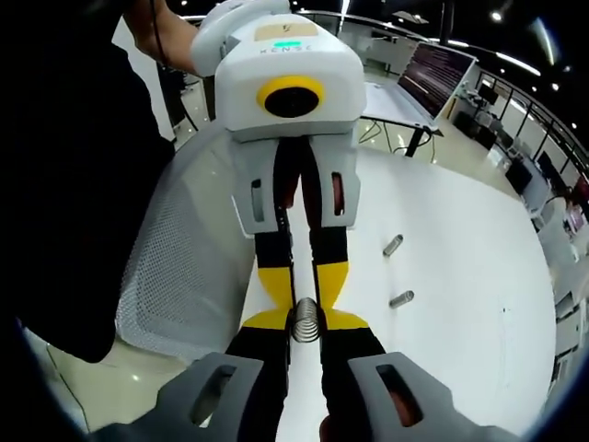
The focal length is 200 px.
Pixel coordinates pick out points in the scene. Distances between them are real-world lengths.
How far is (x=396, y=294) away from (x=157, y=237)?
358 mm

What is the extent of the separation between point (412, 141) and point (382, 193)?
0.382 meters

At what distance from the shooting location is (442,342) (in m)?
0.227

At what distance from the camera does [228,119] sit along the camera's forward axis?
8.0 cm

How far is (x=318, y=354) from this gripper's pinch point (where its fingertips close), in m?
0.160

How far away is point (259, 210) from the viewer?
0.119 metres

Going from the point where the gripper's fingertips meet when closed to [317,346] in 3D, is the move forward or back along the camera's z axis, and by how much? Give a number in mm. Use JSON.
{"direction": "forward", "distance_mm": 111}

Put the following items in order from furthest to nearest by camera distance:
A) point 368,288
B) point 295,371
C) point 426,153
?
point 426,153
point 368,288
point 295,371

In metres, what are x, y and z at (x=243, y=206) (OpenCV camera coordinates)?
(-0.036, -0.011, 0.118)

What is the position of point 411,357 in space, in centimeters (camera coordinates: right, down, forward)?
(17.4, 21.0, 21.8)

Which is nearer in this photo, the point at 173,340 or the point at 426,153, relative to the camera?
the point at 173,340

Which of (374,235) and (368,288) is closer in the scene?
(368,288)

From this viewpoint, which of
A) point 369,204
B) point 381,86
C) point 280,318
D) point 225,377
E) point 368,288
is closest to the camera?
point 225,377

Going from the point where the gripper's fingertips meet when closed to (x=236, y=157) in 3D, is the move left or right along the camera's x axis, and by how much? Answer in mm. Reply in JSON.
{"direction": "left", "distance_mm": 46}

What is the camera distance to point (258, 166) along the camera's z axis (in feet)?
0.378

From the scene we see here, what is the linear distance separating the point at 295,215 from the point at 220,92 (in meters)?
0.310

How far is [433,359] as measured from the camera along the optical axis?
21.0 centimetres

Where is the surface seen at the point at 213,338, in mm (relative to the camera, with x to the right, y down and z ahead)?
(-119, 154, 212)

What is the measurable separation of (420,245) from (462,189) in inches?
13.85

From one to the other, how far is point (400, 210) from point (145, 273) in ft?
1.513

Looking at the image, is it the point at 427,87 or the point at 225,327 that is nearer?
the point at 225,327

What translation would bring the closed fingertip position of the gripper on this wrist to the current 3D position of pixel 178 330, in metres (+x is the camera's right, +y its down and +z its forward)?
(-0.144, 0.057, 0.039)

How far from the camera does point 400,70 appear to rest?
11.686 feet

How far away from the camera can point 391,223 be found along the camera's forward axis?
0.369m

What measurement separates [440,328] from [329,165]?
0.339m

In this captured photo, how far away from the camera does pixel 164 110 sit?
149.9cm

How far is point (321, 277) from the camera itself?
12.0 cm
